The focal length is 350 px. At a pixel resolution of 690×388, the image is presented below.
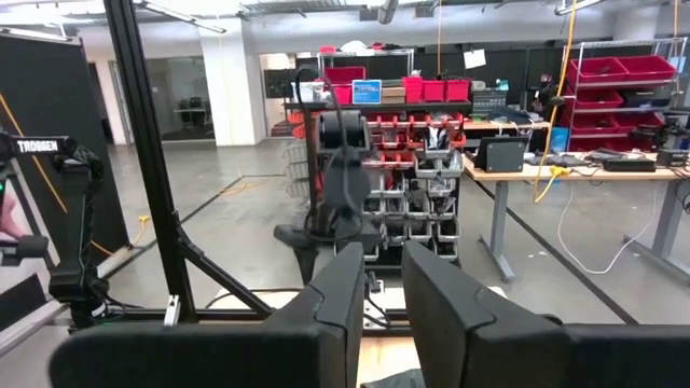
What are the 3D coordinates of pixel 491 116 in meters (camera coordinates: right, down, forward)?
(1.995, -1.088, 4.748)

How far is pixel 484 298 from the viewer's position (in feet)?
0.220

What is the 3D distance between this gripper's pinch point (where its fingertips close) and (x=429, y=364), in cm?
3.8

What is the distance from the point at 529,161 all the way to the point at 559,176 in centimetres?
32.4

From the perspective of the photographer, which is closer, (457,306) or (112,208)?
(457,306)

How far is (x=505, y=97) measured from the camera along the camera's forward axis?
15.992 feet

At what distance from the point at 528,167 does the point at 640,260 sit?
50.40 inches

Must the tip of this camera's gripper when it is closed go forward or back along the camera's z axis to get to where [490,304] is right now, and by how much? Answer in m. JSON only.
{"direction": "back", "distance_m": 0.044}

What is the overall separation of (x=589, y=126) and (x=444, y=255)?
3488mm

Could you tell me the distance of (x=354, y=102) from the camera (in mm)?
2249

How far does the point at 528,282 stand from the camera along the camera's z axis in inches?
96.90

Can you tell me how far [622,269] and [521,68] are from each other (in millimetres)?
3303

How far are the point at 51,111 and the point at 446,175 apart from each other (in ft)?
9.130

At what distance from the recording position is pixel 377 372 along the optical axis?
26.18 inches

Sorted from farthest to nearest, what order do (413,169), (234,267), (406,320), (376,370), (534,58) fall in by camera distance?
1. (534,58)
2. (234,267)
3. (413,169)
4. (406,320)
5. (376,370)

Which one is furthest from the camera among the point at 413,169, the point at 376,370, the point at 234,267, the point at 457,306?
the point at 234,267

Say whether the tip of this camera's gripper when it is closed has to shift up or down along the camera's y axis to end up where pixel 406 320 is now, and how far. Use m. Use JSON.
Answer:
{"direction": "down", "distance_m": 0.269}

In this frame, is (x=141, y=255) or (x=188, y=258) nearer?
(x=188, y=258)

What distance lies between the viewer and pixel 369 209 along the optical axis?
2.478 meters

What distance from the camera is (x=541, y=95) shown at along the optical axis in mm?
4594

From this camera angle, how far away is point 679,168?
7.175 feet

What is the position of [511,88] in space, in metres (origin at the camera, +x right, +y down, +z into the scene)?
(2.357, -1.526, 4.899)

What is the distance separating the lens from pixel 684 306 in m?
2.125

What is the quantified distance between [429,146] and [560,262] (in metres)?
1.495

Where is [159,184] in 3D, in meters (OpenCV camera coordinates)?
(-0.365, -0.021, 0.670)

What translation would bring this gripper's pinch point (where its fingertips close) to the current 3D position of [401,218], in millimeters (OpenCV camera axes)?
(380, 140, 2342)

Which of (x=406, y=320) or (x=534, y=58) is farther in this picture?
(x=534, y=58)
